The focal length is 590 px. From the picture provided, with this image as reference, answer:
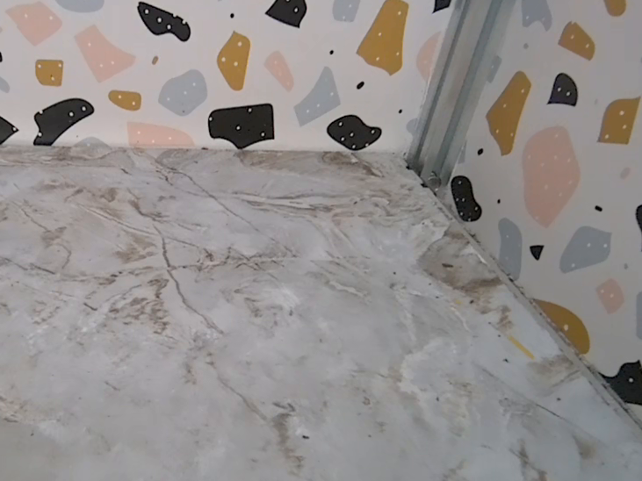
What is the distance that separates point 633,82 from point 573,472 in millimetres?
236

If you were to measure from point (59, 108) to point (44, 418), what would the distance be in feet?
0.96

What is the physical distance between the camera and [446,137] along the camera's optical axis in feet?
1.81

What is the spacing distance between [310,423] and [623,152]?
0.27m

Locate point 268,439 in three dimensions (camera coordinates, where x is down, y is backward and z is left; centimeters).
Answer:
(7.9, -24.6, 2.3)

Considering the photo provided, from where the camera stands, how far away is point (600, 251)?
16.72 inches

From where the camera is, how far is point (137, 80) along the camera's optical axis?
458 millimetres

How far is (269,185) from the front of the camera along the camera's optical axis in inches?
16.95

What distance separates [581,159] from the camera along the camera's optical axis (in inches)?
17.46

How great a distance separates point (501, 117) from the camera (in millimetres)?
513

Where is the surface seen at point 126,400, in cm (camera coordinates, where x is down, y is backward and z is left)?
(6.5, -24.2, 8.5)

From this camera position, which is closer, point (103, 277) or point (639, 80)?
point (103, 277)

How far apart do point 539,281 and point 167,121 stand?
0.30 metres

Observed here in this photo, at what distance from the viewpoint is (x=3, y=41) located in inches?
16.09

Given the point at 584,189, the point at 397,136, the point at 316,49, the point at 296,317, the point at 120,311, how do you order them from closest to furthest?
the point at 120,311 → the point at 296,317 → the point at 584,189 → the point at 316,49 → the point at 397,136

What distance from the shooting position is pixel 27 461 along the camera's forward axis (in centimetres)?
20.5

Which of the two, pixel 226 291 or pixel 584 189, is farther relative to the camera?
pixel 584 189

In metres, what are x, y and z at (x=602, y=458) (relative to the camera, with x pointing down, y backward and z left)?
(0.090, -0.288, -0.117)

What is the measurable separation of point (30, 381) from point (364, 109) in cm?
37.6

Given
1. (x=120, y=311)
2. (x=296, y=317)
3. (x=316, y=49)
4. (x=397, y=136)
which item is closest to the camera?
(x=120, y=311)

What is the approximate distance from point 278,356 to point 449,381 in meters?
0.08

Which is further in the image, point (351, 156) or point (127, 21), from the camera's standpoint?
point (351, 156)

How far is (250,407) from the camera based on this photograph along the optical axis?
10.17 inches
